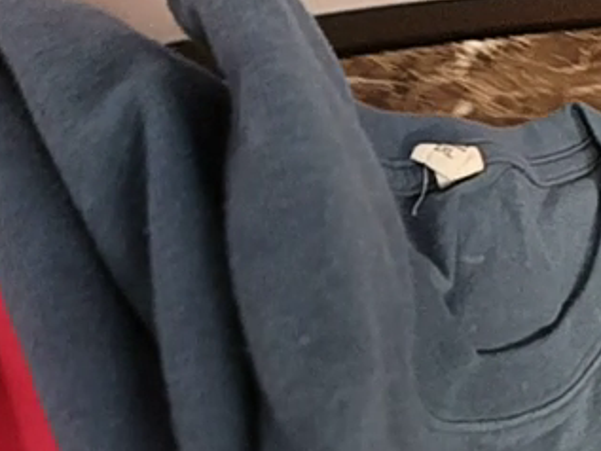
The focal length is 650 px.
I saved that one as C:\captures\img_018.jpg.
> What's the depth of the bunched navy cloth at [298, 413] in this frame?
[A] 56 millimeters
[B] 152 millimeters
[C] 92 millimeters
C
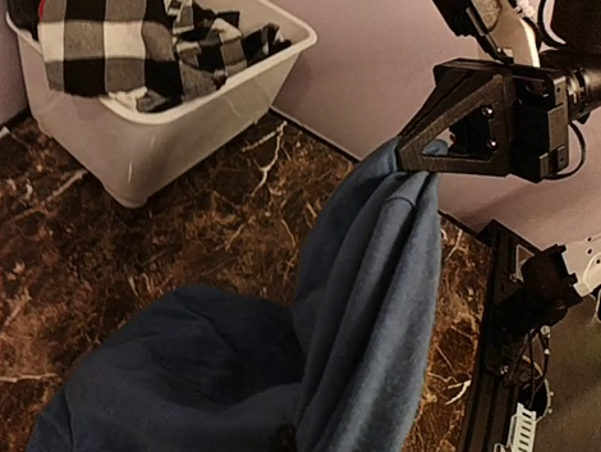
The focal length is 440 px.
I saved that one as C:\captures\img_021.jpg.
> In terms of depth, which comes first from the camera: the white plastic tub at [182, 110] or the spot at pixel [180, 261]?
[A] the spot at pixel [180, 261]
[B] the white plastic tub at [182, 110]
B
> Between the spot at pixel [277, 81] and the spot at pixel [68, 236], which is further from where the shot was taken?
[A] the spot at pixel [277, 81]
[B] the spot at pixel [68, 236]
A
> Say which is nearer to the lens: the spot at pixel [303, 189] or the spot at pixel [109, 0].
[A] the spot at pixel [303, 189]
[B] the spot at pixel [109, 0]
B
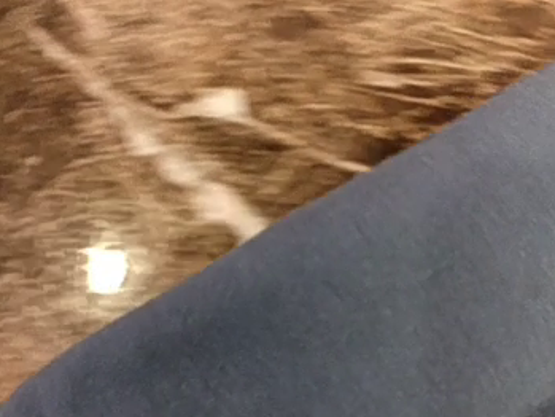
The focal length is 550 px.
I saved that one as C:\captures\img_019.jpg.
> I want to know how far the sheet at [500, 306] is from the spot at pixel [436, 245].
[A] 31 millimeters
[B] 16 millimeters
B
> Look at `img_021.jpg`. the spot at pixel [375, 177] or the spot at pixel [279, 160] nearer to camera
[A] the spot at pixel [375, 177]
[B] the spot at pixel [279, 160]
A
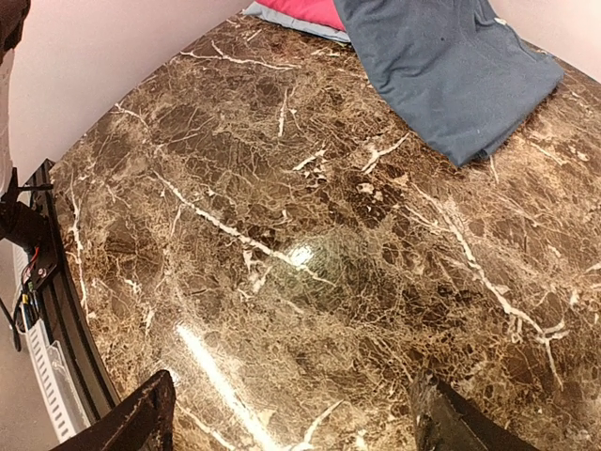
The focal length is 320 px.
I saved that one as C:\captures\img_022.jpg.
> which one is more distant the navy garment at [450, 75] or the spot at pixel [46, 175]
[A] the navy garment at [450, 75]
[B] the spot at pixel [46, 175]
B
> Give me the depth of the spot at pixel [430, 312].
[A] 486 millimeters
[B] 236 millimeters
B
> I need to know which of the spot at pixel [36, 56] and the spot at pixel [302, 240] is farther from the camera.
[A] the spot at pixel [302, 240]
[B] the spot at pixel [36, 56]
B
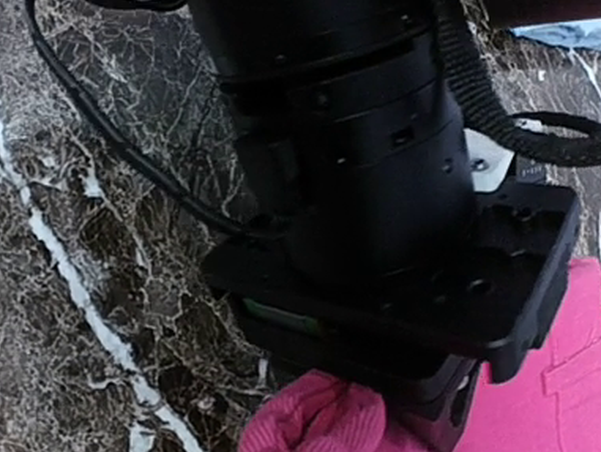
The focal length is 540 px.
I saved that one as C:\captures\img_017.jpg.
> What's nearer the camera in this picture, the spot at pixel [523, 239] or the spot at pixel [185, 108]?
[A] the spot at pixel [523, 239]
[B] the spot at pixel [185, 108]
A
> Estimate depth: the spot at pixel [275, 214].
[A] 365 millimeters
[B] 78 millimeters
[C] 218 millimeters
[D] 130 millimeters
D
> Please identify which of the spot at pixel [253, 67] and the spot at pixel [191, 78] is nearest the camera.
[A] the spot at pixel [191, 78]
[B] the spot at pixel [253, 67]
B
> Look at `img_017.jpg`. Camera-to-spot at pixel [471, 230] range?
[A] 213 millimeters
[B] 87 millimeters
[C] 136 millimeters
C
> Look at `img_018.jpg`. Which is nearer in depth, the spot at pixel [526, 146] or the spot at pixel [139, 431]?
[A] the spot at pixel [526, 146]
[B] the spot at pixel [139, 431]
B
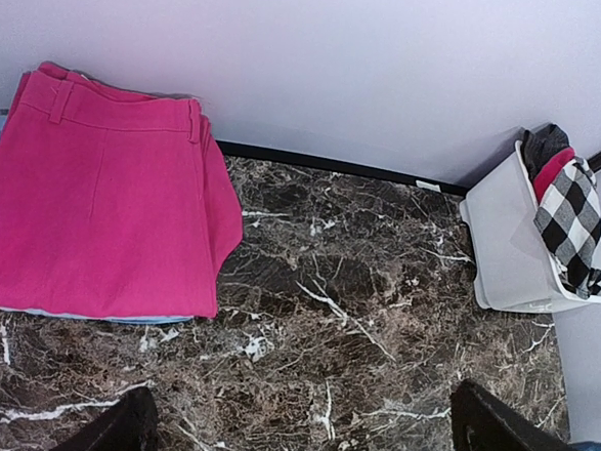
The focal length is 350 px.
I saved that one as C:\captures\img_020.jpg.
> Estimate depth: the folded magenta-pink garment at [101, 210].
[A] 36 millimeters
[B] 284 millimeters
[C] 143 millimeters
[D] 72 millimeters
B
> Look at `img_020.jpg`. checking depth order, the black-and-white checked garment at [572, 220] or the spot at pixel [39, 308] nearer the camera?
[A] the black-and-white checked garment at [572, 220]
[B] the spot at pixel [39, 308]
B
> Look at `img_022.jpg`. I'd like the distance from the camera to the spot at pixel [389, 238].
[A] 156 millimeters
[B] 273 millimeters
B
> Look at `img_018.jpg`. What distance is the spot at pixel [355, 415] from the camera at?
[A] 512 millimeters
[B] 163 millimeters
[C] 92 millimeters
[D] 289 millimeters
C
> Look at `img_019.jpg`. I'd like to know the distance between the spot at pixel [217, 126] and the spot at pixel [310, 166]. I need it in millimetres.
19 millimeters
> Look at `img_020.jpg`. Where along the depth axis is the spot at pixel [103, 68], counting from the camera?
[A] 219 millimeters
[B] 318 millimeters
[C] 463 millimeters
B
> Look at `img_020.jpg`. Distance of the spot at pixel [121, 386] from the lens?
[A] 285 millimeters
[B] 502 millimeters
A
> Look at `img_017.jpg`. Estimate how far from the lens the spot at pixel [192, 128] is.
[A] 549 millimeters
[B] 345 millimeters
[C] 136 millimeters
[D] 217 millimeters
D
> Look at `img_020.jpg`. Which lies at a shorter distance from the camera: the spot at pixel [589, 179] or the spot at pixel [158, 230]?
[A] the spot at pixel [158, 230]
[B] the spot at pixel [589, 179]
A
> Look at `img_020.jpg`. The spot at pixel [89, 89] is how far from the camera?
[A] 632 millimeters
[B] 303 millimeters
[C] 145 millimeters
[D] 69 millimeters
B
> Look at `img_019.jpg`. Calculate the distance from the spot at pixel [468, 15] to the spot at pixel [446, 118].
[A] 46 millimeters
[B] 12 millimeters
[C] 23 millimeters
C
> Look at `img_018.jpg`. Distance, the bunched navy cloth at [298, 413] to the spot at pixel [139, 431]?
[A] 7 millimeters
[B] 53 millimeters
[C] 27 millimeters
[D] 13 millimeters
C
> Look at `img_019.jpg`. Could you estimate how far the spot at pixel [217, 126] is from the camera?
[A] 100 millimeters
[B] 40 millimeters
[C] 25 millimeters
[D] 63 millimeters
A
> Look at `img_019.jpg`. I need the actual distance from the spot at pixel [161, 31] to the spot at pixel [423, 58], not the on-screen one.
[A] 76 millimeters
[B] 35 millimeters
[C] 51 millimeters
C
